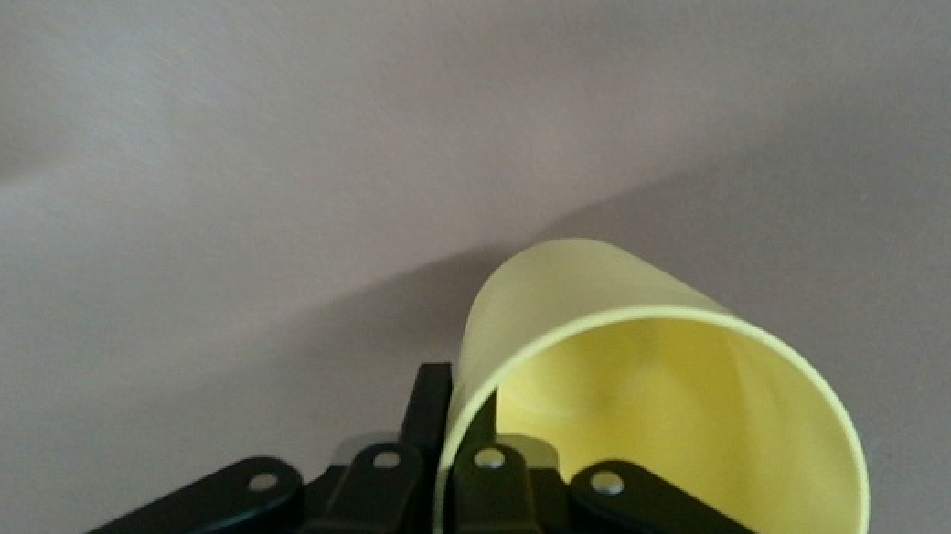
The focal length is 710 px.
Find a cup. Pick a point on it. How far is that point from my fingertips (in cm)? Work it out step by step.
Where the fingertips would meet: pixel (455, 435), depth ≈ 16.4 cm
Cup: pixel (659, 388), depth ≈ 19.8 cm
Ahead = object depth − fingertip depth = 19.8 − 16.4 = 3.4 cm
Right of the fingertips ≈ 5.5 cm
Down from the fingertips ≈ 0.0 cm
Distance = √(ahead² + right² + down²) = √(3.4² + 5.5² + 0.0²) = 6.5 cm
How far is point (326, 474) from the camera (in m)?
0.121
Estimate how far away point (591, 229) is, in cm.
22.4
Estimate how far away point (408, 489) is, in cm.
11.1
